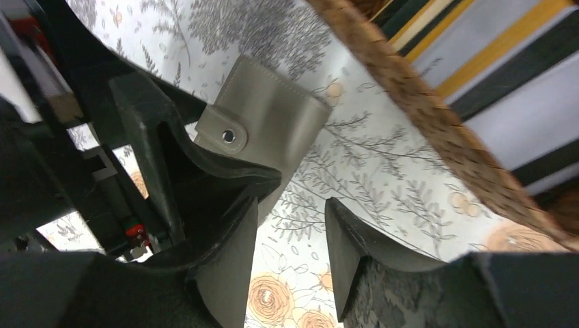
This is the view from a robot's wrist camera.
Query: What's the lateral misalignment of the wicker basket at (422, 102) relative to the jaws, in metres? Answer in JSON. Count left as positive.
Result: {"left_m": -0.056}
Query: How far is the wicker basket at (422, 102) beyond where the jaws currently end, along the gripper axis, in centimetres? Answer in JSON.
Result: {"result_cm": 1.9}
